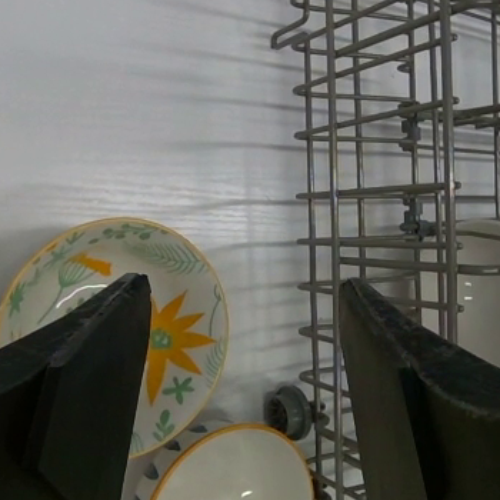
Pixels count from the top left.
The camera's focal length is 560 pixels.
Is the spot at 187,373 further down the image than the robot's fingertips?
Yes.
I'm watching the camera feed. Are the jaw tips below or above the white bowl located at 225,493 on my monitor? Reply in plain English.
The jaw tips appear above the white bowl located at 225,493 in the picture.
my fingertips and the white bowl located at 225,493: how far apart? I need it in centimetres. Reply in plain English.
The fingertips are 25 cm from the white bowl located at 225,493.
